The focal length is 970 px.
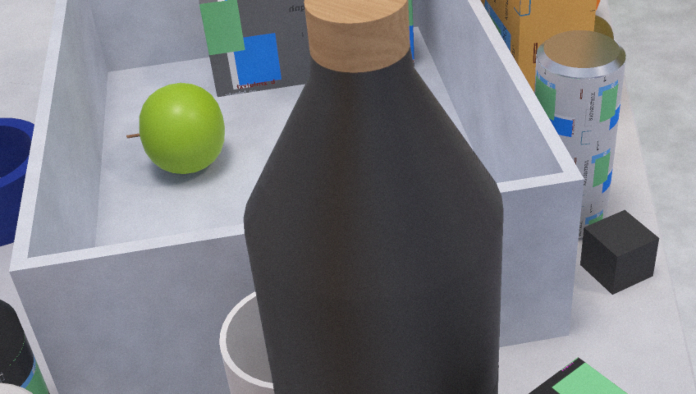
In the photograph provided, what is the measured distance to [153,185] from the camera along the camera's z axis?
0.729 metres

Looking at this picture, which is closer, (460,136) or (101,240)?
(460,136)

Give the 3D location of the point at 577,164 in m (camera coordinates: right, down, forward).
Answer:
(0.144, -0.020, 0.606)

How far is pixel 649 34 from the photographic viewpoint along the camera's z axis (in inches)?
79.86

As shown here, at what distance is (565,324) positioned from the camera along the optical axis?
578 millimetres

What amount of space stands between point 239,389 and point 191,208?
270 mm

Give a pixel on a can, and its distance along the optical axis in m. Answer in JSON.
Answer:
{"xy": [583, 107], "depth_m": 0.580}

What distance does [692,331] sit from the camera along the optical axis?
1382 millimetres

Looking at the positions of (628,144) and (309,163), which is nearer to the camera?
(309,163)

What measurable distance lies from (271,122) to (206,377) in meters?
0.279

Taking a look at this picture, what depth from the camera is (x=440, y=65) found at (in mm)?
809

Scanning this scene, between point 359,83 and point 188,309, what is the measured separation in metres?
0.276

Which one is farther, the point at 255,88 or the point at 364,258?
the point at 255,88

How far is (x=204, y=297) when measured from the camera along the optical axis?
0.518 metres

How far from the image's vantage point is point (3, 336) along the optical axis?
495 millimetres

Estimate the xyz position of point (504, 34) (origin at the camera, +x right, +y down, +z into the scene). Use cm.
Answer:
(11.4, -11.9, 70.6)

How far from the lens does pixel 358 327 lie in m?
0.301

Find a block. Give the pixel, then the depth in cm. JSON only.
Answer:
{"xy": [619, 251], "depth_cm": 59.1}

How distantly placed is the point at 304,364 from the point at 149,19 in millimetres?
579
